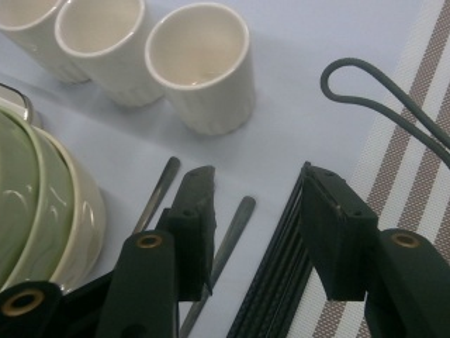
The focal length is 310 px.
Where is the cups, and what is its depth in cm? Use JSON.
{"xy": [197, 66], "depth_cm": 22.7}
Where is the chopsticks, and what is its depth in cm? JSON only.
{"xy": [276, 280], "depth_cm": 19.1}
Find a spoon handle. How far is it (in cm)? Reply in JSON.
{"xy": [231, 233], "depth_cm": 20.6}
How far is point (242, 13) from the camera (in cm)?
26.5
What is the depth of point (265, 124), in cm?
22.9
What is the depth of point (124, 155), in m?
0.239
